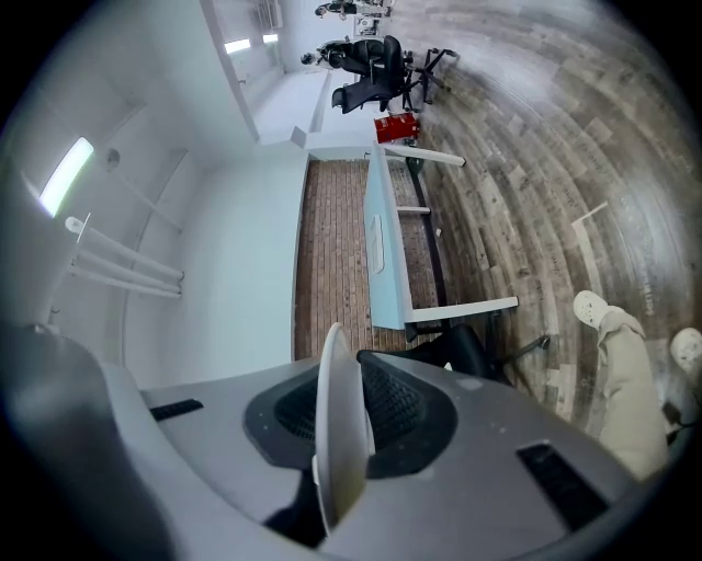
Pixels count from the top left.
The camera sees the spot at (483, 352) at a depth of 0.57 m.
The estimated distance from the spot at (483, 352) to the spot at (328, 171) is 2.38 m.
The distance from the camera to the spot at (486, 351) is 0.86 m.
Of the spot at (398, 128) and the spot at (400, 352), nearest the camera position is the spot at (400, 352).
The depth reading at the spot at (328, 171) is 1.95 m.
